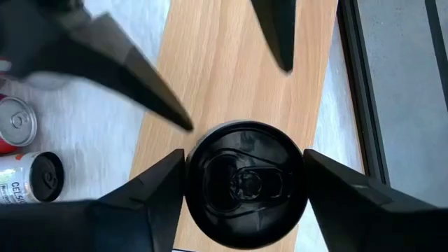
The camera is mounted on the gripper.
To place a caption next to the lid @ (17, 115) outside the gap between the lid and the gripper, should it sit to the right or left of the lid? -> left
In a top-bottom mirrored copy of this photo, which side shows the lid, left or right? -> left
